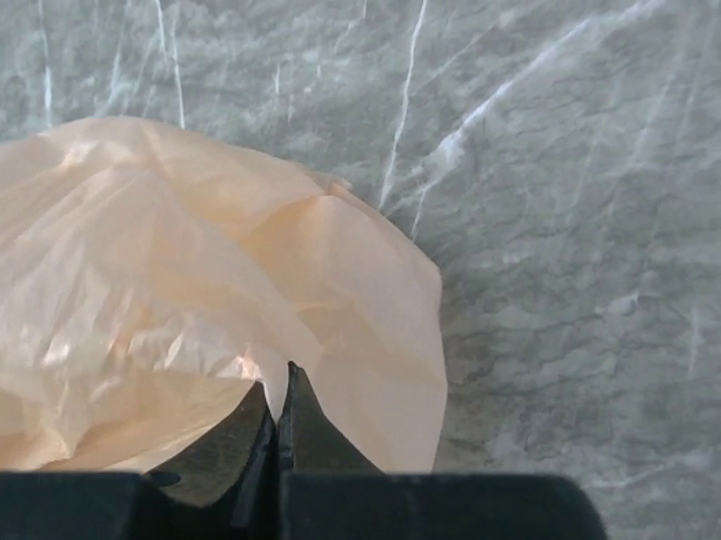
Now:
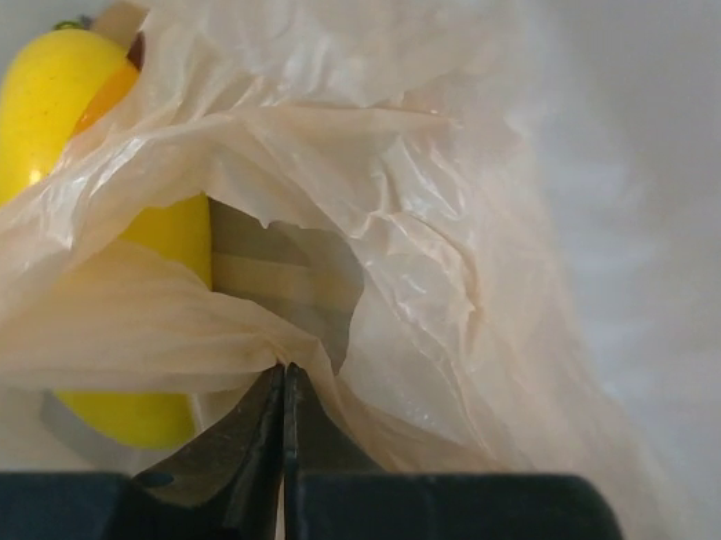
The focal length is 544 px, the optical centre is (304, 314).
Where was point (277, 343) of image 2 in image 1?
moved
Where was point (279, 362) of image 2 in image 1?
moved
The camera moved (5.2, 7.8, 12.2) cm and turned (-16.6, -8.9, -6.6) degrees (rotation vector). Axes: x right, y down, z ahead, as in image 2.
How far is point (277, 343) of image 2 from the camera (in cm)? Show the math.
In image 1: it moved, so can't triangulate
Depth: about 15.2 cm
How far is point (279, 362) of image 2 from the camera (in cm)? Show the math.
In image 1: it moved, so can't triangulate
Depth: about 15.1 cm
